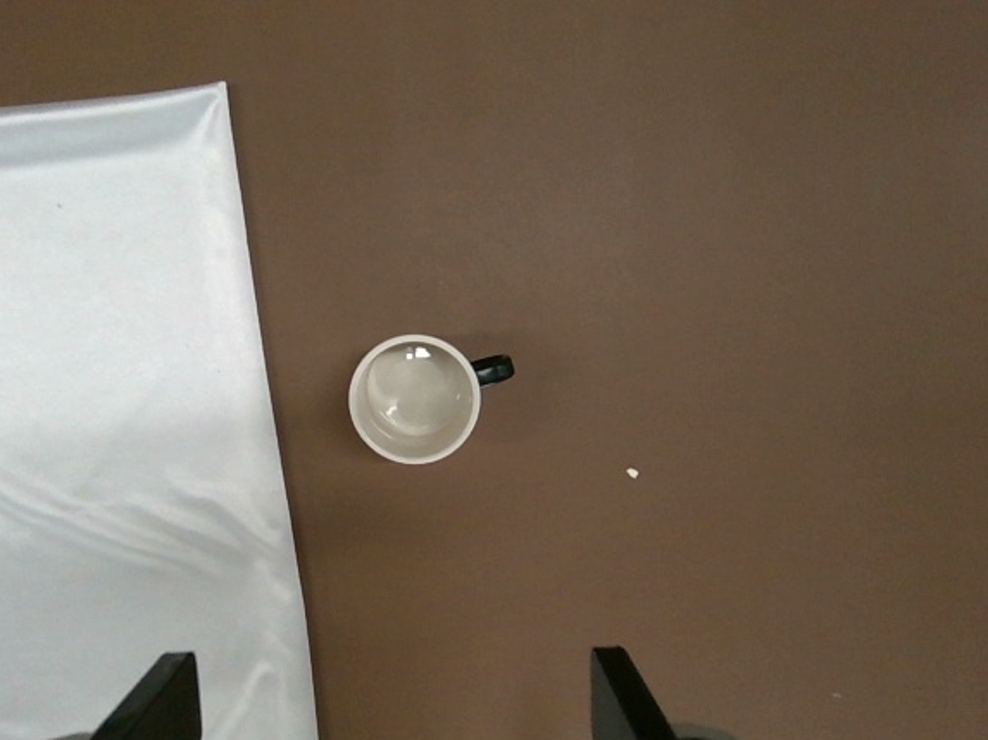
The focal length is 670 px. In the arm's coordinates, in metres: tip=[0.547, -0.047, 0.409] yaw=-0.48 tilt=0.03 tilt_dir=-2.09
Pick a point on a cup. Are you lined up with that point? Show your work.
Cup: at (414, 395)
Going straight down, the gripper lands at: (423, 419)
Error right in the picture ≈ -0.007 m
Error up in the picture ≈ 0.020 m
Picture right, in the arm's axes = (cos(yaw), sin(yaw)) = (cos(-0.48), sin(-0.48)) = (0.887, -0.462)
Picture up, in the arm's axes = (-sin(yaw), cos(yaw)) = (0.462, 0.887)
Move = error right × picture right + error up × picture up = -0.007 × (0.887, -0.462) + 0.020 × (0.462, 0.887) = (0.003, 0.021) m
Target = tip + move = (0.547, -0.047) + (0.003, 0.021) = (0.550, -0.026) m
Length of the move = √(0.003² + 0.021²) = 0.021 m
Lined up (within 0.02 m)? 0.021 ≥ 0.02, so no
